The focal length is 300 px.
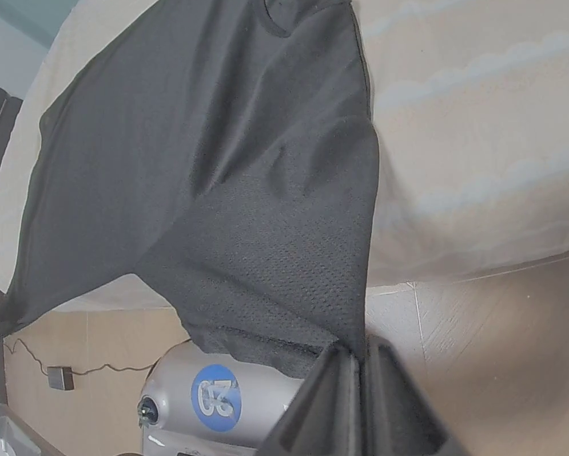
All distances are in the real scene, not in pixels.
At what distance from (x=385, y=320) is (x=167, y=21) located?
0.628 m

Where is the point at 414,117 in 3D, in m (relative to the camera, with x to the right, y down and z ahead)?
(0.081, -0.069, 0.166)

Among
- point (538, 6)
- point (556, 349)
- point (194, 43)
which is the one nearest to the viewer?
point (538, 6)

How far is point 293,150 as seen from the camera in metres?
0.177

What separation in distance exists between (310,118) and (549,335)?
55.0 cm

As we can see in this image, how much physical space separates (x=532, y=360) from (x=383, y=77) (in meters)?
0.542

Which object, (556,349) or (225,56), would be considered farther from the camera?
(556,349)

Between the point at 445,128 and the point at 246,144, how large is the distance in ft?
0.462

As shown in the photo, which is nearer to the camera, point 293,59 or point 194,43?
point 293,59

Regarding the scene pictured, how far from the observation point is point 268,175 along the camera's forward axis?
18.2 centimetres

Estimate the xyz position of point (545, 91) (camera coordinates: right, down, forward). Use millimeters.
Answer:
(156, -80, 123)

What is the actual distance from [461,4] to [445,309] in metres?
0.495

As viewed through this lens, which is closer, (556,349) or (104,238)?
(104,238)

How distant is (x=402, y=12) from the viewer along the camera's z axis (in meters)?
0.183

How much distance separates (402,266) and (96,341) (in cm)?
121.7

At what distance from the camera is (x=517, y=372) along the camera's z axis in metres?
0.400

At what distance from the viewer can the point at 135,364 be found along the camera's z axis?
0.900 meters

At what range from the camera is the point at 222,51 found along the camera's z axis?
264mm

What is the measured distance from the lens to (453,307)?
485 millimetres

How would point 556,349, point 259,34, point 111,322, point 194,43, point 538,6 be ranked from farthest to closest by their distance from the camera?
point 111,322, point 556,349, point 194,43, point 259,34, point 538,6

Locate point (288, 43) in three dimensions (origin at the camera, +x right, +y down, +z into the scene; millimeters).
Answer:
(-2, -148, 216)

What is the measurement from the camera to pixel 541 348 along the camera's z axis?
15.12 inches

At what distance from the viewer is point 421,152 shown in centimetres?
16.2
